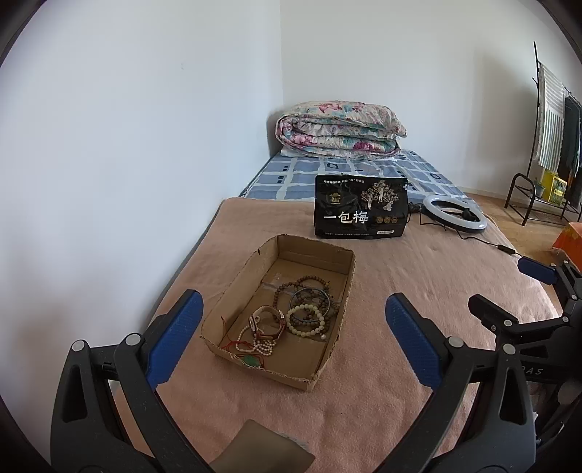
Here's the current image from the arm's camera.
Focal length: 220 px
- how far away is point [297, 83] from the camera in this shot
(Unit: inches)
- 54.9 inches
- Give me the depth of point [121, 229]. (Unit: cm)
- 29.7 centimetres
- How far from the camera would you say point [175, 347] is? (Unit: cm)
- 7.8 centimetres
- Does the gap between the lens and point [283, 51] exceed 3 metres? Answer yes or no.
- No
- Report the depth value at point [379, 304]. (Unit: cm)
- 37.0 centimetres
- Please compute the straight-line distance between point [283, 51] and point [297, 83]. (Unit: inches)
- 11.2 inches
